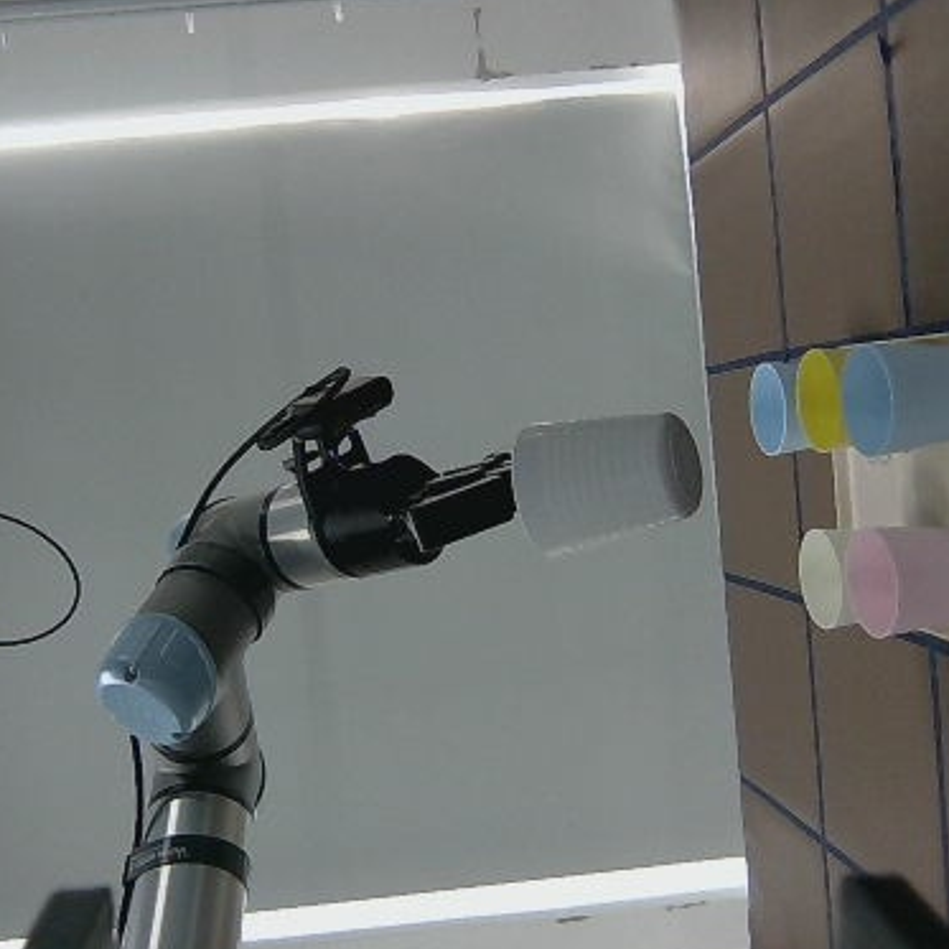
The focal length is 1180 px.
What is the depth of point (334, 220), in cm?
261.6
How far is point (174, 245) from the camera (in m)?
2.607
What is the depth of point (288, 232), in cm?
261.4
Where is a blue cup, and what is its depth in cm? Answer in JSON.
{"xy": [914, 393], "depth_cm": 76.2}
